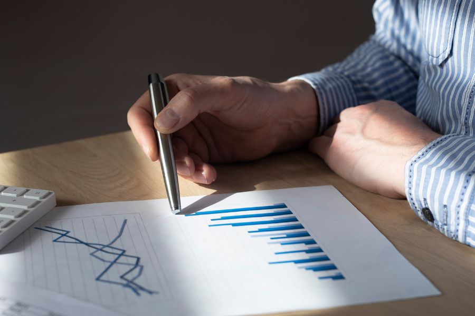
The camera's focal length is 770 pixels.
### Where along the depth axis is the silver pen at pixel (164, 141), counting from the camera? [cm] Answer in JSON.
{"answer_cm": 72.9}

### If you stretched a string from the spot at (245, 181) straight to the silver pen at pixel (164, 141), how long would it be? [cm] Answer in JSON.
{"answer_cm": 8.7}

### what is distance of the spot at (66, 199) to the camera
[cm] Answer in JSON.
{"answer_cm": 69.8}

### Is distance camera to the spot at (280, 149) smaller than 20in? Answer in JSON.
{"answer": false}

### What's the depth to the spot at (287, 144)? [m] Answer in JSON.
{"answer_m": 0.832}

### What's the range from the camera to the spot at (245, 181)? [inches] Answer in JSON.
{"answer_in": 29.2}

